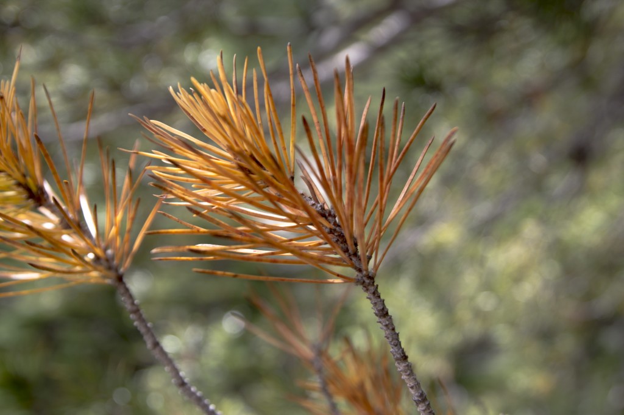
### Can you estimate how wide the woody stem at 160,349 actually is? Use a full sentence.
The real width of the woody stem at 160,349 is roughly 0.4 cm.

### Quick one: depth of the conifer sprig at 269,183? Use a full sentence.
Looking through the camera, the conifer sprig at 269,183 is about 24.2 cm away.

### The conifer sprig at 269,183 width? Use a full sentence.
The conifer sprig at 269,183 measures 8.1 cm across.

